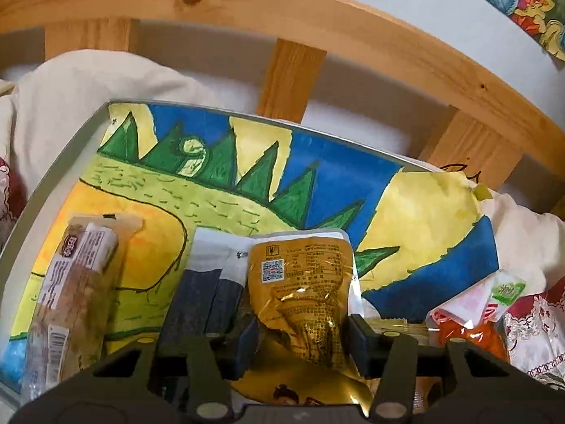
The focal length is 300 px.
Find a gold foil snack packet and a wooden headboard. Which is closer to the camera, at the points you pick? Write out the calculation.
Gold foil snack packet: pixel (298, 281), depth ≈ 16.0 cm
Wooden headboard: pixel (492, 125), depth ≈ 26.4 cm
Compare the depths: 16.0 < 26.4
Closer: gold foil snack packet
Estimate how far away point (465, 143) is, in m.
0.288
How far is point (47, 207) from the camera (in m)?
0.170
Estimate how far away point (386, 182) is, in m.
0.259
